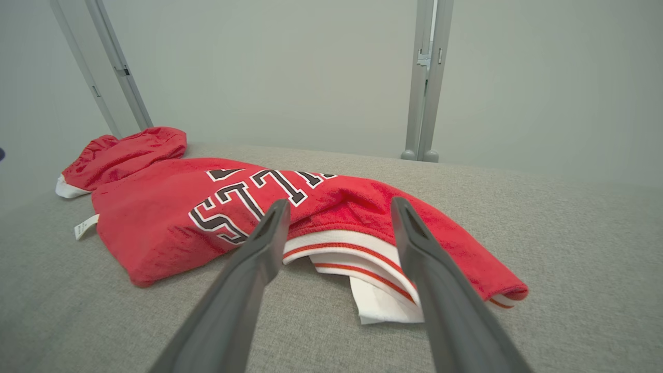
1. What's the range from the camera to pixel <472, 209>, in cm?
That's 29 centimetres.
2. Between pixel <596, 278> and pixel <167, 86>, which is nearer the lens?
The closer one is pixel <596, 278>.
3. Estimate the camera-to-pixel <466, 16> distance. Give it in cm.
I'd estimate 53 centimetres.
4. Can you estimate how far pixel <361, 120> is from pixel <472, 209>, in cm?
49 centimetres
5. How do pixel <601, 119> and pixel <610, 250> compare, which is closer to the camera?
Pixel <610, 250> is closest.
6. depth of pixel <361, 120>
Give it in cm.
Somewhere near 72 centimetres.
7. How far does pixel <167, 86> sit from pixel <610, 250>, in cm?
My estimate is 108 centimetres.
